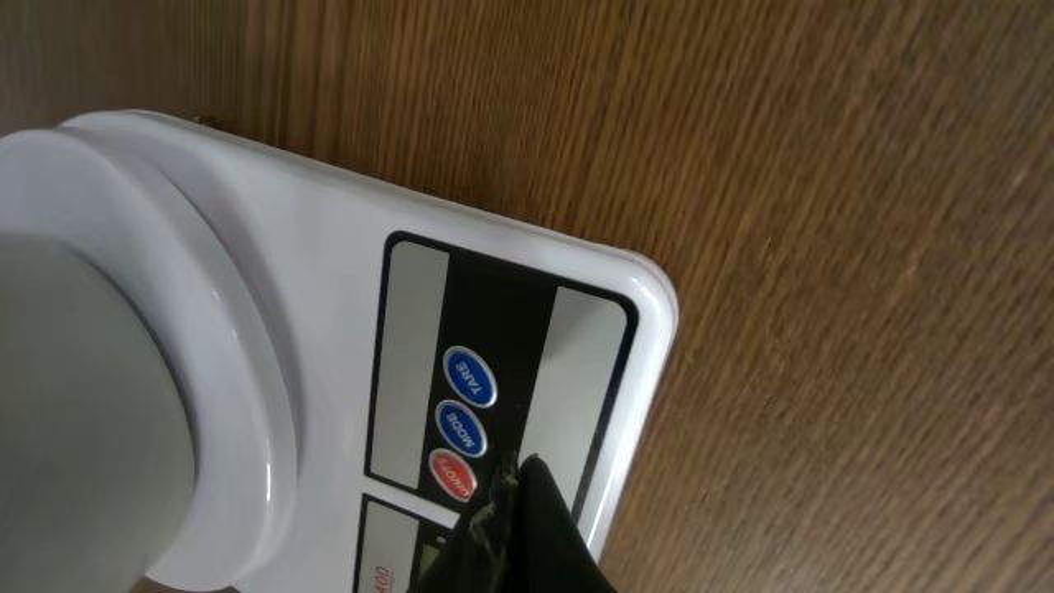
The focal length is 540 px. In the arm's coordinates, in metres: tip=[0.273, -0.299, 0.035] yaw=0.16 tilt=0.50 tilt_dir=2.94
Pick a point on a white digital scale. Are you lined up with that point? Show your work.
White digital scale: at (404, 338)
Spot straight below the gripper: (574, 426)
Gap right in the picture ~ -0.039 m
Gap up in the picture ~ 0.014 m
Picture right, in the arm's axes = (cos(yaw), sin(yaw)) = (cos(0.16), sin(0.16)) = (0.987, 0.159)
Picture up, in the arm's axes = (-sin(yaw), cos(yaw)) = (-0.159, 0.987)
Move = gap right * picture right + gap up * picture up = -0.039 * (0.987, 0.159) + 0.014 * (-0.159, 0.987) = (-0.041, 0.008) m
New position = tip + move = (0.273, -0.299) + (-0.041, 0.008) = (0.232, -0.291) m
Length of the move = sqrt((-0.041)**2 + 0.008**2) = 0.042 m
Lined up (within 0.02 m)? 0.042 >= 0.02, so no
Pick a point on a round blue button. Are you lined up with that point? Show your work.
Round blue button: at (470, 378)
Spot straight below the gripper: (574, 426)
Gap right in the picture ~ -0.023 m
Gap up in the picture ~ 0.008 m
Picture right, in the arm's axes = (cos(yaw), sin(yaw)) = (cos(0.16), sin(0.16)) = (0.987, 0.159)
Picture up, in the arm's axes = (-sin(yaw), cos(yaw)) = (-0.159, 0.987)
Move = gap right * picture right + gap up * picture up = -0.023 * (0.987, 0.159) + 0.008 * (-0.159, 0.987) = (-0.024, 0.004) m
New position = tip + move = (0.273, -0.299) + (-0.024, 0.004) = (0.249, -0.295) m
Length of the move = sqrt((-0.024)**2 + 0.004**2) = 0.024 m
Lined up (within 0.02 m)? 0.024 >= 0.02, so no
